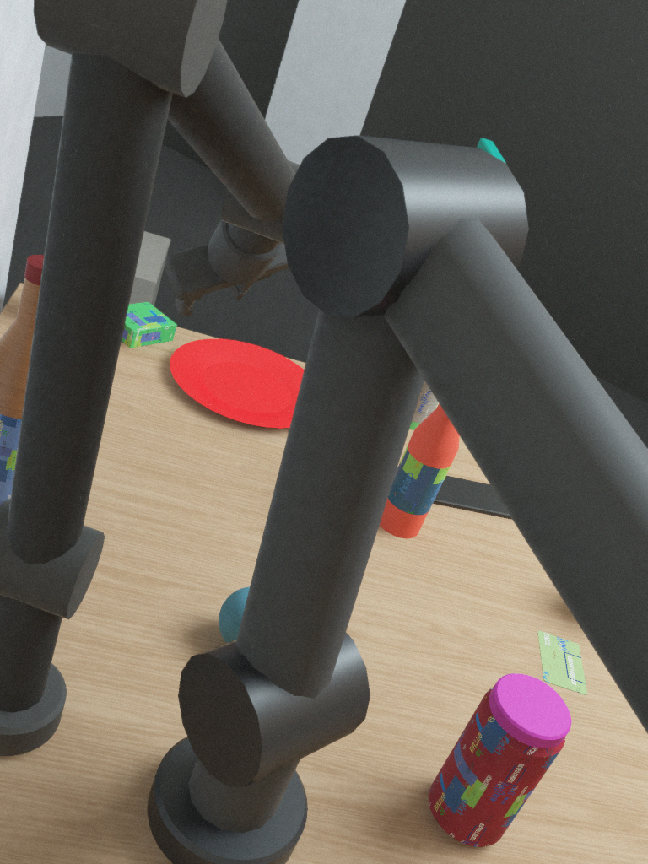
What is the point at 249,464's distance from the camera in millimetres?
1248

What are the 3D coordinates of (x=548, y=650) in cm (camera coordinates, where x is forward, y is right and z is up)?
(112.2, 26.7, -26.1)

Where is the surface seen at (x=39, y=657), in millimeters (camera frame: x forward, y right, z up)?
(751, -227, -180)

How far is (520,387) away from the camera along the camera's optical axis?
0.472 metres

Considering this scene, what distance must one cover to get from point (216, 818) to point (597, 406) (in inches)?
18.78

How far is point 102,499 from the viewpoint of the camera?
3.584ft

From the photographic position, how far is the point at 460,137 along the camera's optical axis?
437.3 cm

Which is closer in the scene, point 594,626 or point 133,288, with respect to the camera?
point 594,626

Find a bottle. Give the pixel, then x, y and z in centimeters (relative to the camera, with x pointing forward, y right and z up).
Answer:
[420,475], at (117.0, 12.0, -5.4)

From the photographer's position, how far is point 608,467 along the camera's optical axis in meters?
0.449

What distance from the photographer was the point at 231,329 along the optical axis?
3.608 metres

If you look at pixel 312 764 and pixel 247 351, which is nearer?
pixel 312 764

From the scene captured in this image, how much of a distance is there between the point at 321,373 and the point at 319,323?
0.031 metres

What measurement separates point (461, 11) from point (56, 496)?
4106mm

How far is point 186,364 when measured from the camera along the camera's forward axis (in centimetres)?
139.2

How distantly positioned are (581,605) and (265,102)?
4.730 m

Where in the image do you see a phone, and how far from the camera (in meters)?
(470,497), 1.342 meters

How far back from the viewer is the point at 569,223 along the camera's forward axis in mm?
4248
